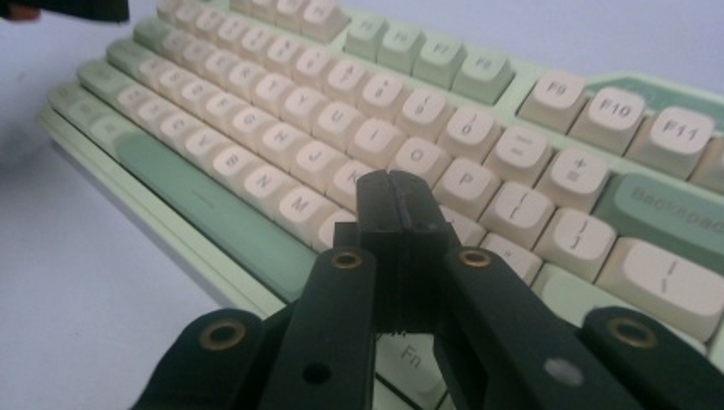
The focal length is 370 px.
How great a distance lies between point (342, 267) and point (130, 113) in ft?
0.495

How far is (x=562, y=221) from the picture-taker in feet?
0.343

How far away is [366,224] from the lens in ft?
0.267

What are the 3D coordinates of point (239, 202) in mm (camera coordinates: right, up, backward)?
(-44, 1, -134)

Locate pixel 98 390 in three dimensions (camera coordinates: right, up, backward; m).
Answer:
(-0.096, -0.068, -0.135)

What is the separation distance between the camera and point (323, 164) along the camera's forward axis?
0.433 ft

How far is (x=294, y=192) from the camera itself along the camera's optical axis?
0.129 metres

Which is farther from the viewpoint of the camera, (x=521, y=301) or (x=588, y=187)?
(x=588, y=187)

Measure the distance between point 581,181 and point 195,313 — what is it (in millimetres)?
142

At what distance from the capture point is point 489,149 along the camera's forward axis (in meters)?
0.124

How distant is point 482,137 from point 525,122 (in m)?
0.021

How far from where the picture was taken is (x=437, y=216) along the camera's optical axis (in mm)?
84

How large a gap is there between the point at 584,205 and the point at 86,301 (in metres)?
0.190

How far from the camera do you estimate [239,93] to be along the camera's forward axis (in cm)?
16.5

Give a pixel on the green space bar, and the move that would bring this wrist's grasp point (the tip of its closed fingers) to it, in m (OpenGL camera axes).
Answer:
(205, 205), offset (-0.065, 0.008, -0.022)

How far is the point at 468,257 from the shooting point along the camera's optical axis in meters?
0.075

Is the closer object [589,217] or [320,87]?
[589,217]

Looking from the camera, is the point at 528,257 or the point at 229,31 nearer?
the point at 528,257
